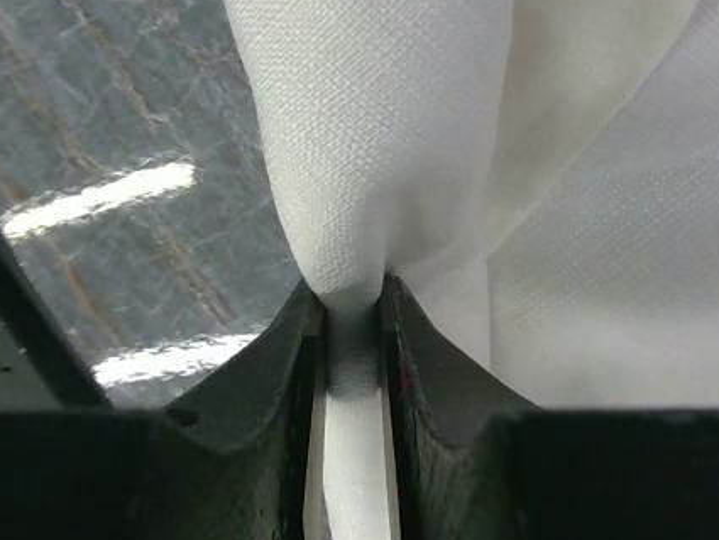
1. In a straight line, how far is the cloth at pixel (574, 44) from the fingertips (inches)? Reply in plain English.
Distance is 2.8 in.
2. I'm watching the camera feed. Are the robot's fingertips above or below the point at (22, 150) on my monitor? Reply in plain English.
In the camera image, the robot's fingertips are below the point at (22, 150).
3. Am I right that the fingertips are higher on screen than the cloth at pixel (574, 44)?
No.
